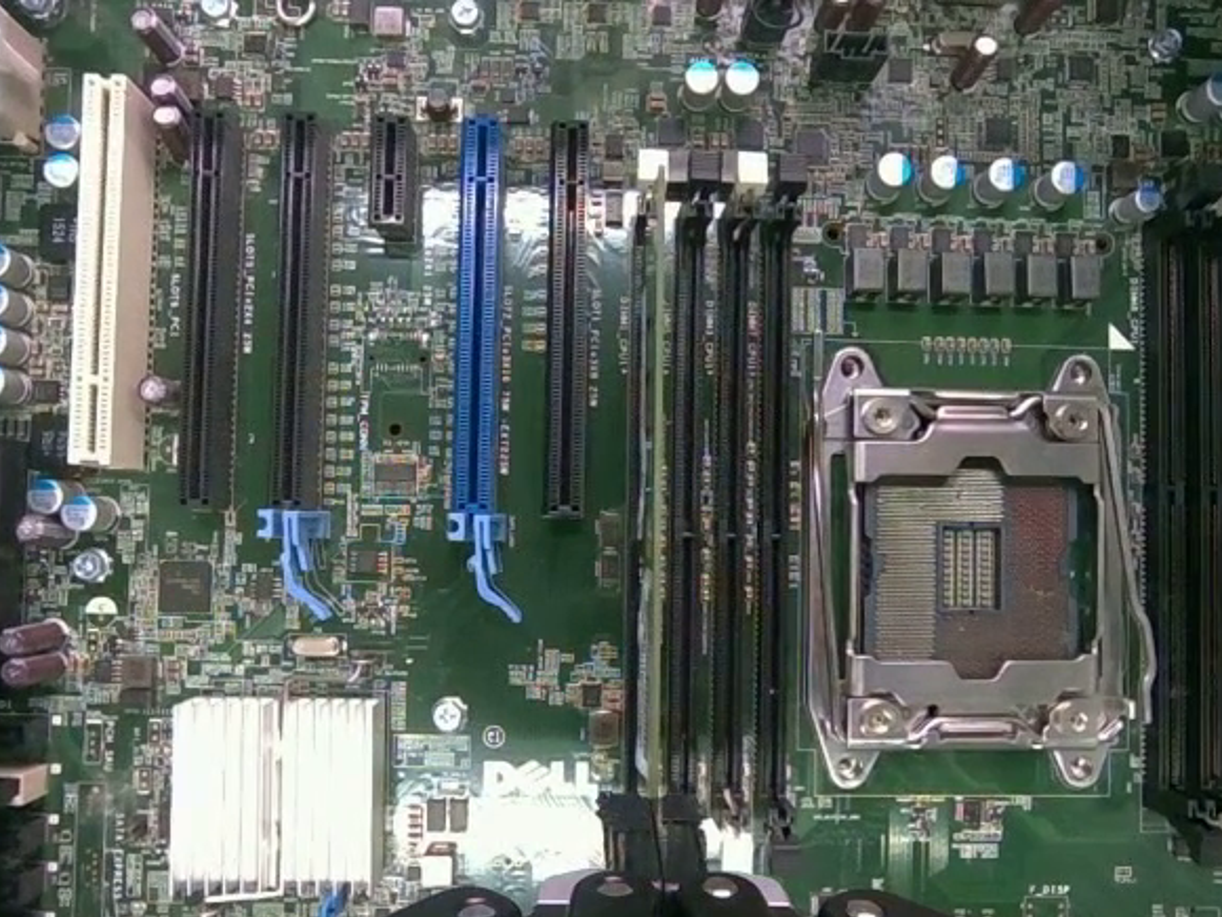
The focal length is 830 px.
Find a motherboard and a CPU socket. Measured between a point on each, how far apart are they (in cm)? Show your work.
Motherboard: pixel (730, 411), depth: about 19.9 cm
CPU socket: pixel (974, 608), depth: about 19.8 cm
Difference in the image plane: about 7.5 cm
Depth difference = 19.9 - 19.8 = 0.1 cm
Straight-line distance = sqrt(difference in the image plane^2 + depth difference^2) = sqrt(7.5^2 + 0.1^2) = 7.5 cm
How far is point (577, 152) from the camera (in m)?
0.196
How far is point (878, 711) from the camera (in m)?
0.195
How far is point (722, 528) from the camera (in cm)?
19.8
